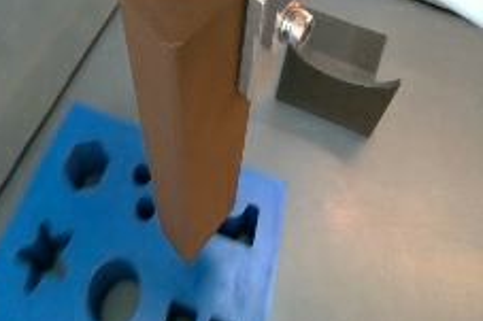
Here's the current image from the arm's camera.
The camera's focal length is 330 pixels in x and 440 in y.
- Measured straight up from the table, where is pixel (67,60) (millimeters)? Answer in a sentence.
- It's 17 mm up.
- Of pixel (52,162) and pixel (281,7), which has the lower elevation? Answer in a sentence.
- Pixel (52,162) is lower.
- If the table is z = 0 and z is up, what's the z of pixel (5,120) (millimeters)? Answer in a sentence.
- Its height is 32 mm.
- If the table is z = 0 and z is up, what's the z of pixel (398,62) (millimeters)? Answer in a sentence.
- Its height is 0 mm.
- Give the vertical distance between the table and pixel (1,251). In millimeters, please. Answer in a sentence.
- It's 49 mm up.
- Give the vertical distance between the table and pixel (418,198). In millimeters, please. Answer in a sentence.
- Its height is 0 mm.
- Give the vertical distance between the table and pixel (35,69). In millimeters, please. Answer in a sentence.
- Its height is 36 mm.
